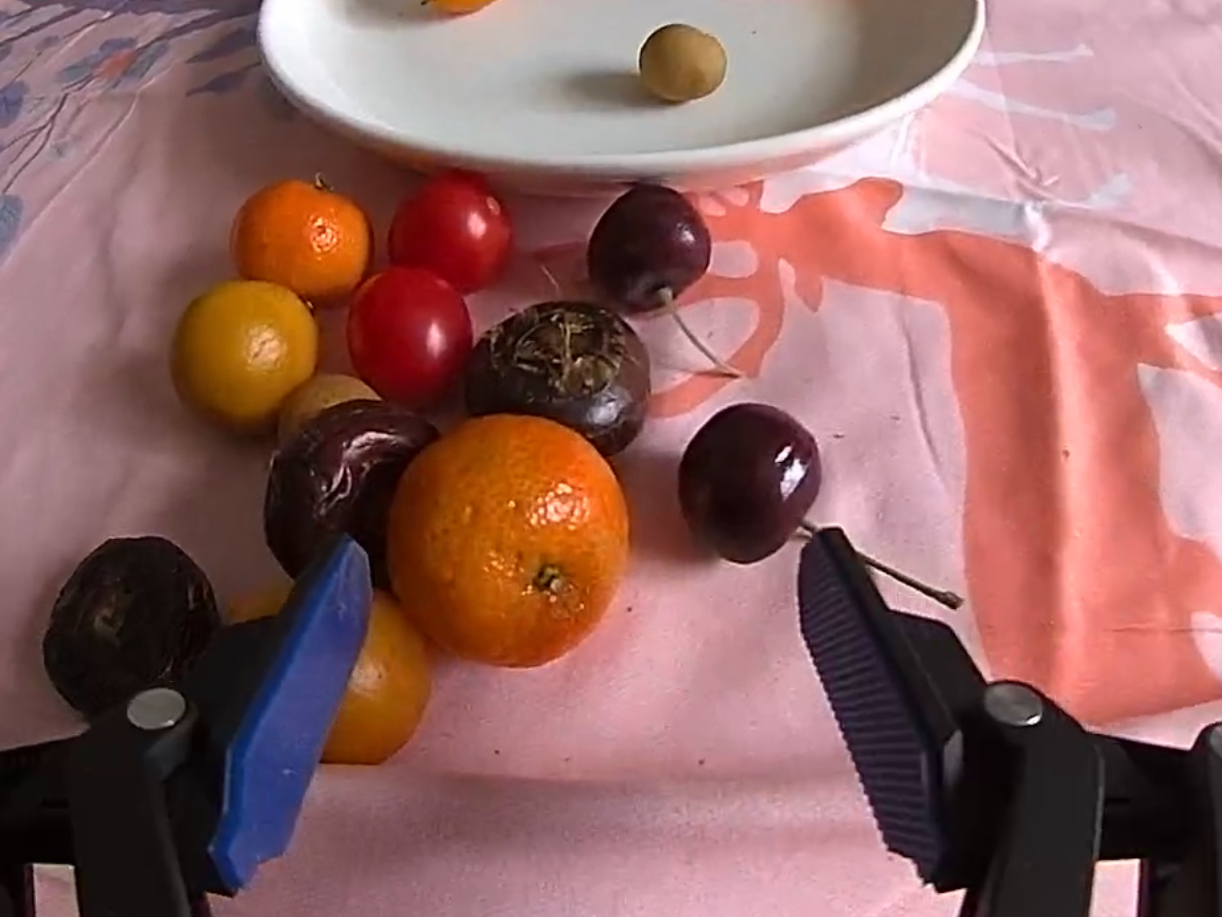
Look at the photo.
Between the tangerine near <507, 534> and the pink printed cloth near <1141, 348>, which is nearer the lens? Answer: Pretty sure it's the tangerine.
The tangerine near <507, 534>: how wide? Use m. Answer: It's about 0.041 m across.
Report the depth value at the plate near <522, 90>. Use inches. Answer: That's 10.1 in.
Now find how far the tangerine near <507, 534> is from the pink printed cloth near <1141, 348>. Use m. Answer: approx 0.170 m
